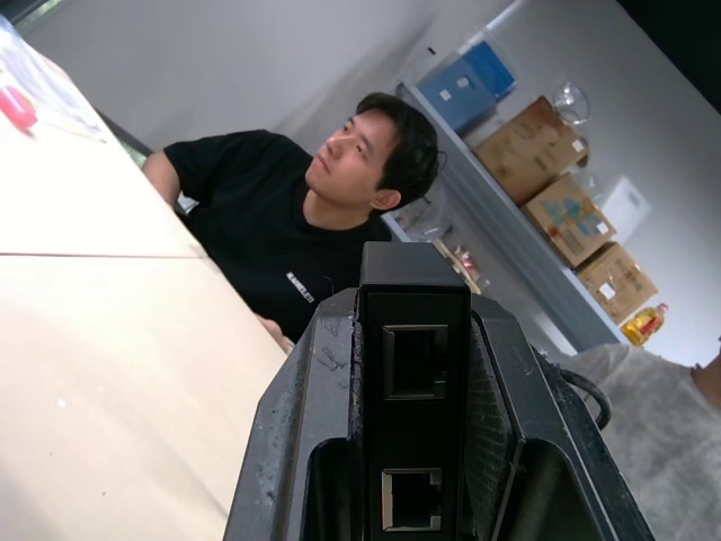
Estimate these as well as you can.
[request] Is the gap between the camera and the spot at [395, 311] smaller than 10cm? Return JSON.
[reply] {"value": true}
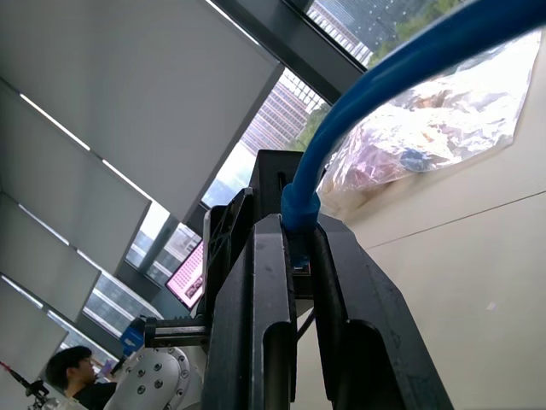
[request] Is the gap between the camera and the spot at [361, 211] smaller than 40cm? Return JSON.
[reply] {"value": false}
